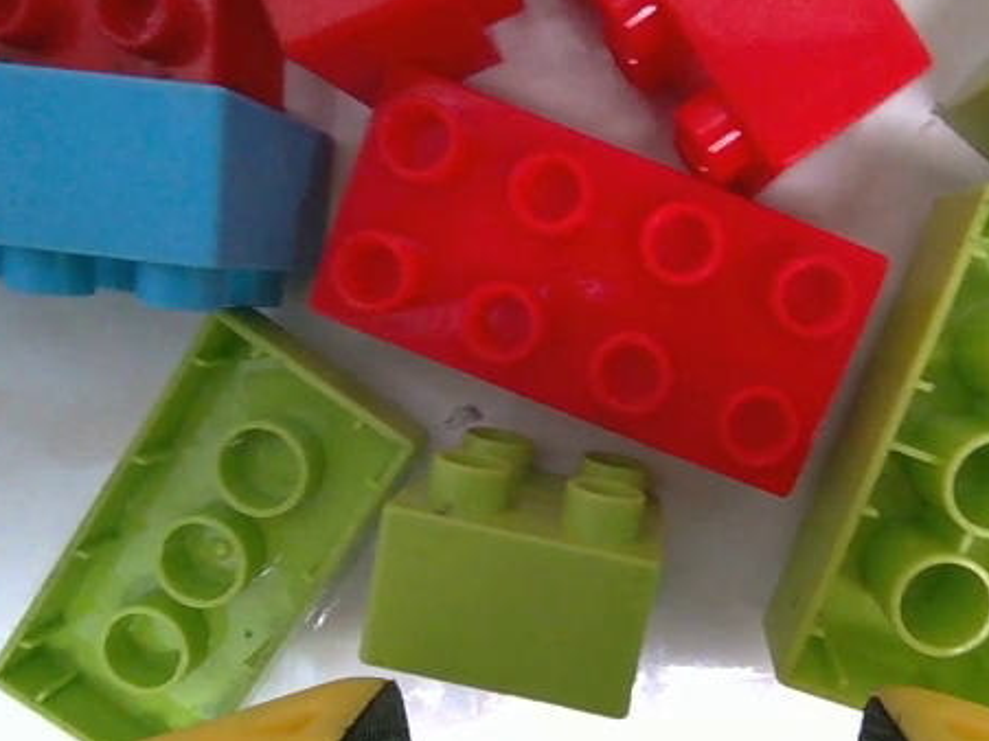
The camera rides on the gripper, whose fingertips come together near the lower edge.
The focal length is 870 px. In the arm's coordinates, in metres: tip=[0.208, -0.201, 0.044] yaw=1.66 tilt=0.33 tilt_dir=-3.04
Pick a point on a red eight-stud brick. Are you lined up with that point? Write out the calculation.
Red eight-stud brick: at (597, 305)
Where the gripper would land: (631, 702)
Gap right in the picture ≈ -0.004 m
Gap up in the picture ≈ 0.045 m
Picture right, in the arm's axes = (cos(yaw), sin(yaw)) = (cos(1.66), sin(1.66)) = (-0.089, 0.996)
Picture up, in the arm's axes = (-sin(yaw), cos(yaw)) = (-0.996, -0.089)
Move = gap right × picture right + gap up × picture up = -0.004 × (-0.089, 0.996) + 0.045 × (-0.996, -0.089) = (-0.044, -0.008) m
New position = tip + move = (0.208, -0.201) + (-0.044, -0.008) = (0.164, -0.209) m
Distance to move = √((-0.044)² + (-0.008)²) = 0.045 m
Lined up (within 0.02 m)? 0.045 ≥ 0.02, so no
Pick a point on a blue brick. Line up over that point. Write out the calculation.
Blue brick: at (115, 185)
Where the gripper would land: (631, 702)
Gap right in the picture ≈ -0.055 m
Gap up in the picture ≈ 0.057 m
Picture right, in the arm's axes = (cos(yaw), sin(yaw)) = (cos(1.66), sin(1.66)) = (-0.089, 0.996)
Picture up, in the arm's axes = (-sin(yaw), cos(yaw)) = (-0.996, -0.089)
Move = gap right × picture right + gap up × picture up = -0.055 × (-0.089, 0.996) + 0.057 × (-0.996, -0.089) = (-0.052, -0.060) m
New position = tip + move = (0.208, -0.201) + (-0.052, -0.060) = (0.156, -0.261) m
Distance to move = √((-0.052)² + (-0.060)²) = 0.079 m
Lined up already (within 0.02 m)? 0.079 ≥ 0.02, so no
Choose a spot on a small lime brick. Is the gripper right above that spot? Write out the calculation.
Small lime brick: at (512, 579)
Where the gripper would land: (631, 702)
Gap right in the picture ≈ -0.014 m
Gap up in the picture ≈ 0.013 m
Picture right, in the arm's axes = (cos(yaw), sin(yaw)) = (cos(1.66), sin(1.66)) = (-0.089, 0.996)
Picture up, in the arm's axes = (-sin(yaw), cos(yaw)) = (-0.996, -0.089)
Move = gap right × picture right + gap up × picture up = -0.014 × (-0.089, 0.996) + 0.013 × (-0.996, -0.089) = (-0.012, -0.015) m
New position = tip + move = (0.208, -0.201) + (-0.012, -0.015) = (0.196, -0.216) m
Distance to move = √((-0.012)² + (-0.015)²) = 0.019 m
Lined up (within 0.02 m)? 0.019 < 0.02, so yes
